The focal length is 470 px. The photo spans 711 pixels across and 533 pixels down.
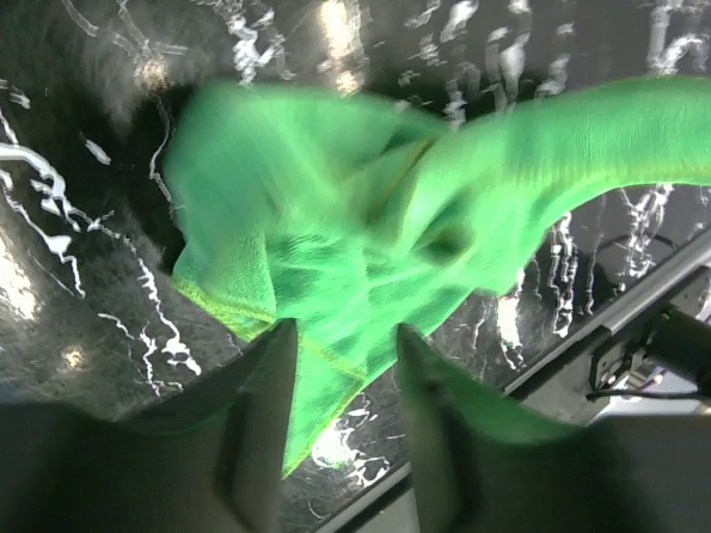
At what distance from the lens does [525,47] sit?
0.267 m

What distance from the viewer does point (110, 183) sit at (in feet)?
0.595

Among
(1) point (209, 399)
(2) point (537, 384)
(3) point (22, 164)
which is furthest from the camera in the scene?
(2) point (537, 384)

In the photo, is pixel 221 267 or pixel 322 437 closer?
pixel 221 267

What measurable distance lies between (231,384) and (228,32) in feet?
0.494

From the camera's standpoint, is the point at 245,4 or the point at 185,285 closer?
the point at 245,4

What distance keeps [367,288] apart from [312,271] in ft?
0.129

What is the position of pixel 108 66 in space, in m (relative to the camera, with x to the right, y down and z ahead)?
(-0.089, -0.072, 0.167)

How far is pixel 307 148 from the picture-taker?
18.5 centimetres

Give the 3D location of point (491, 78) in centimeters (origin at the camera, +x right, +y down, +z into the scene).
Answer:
(7.7, -10.6, 26.3)

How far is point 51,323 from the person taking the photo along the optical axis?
18.9cm

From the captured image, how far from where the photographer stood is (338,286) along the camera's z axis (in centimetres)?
23.8

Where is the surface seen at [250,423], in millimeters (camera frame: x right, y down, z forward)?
(-22, 33, 96)

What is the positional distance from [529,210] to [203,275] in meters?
0.172

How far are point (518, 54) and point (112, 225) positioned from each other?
0.761ft

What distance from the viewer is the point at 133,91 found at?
174 mm

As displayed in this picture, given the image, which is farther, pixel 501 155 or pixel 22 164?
pixel 501 155

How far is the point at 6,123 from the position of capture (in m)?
0.157

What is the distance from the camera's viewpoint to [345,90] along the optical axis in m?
0.219

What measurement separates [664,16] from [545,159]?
0.680ft

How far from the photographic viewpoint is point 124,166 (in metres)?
0.182

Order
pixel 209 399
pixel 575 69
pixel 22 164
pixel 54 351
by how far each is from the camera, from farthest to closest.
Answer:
pixel 575 69 → pixel 54 351 → pixel 22 164 → pixel 209 399

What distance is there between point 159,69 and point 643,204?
0.402 m
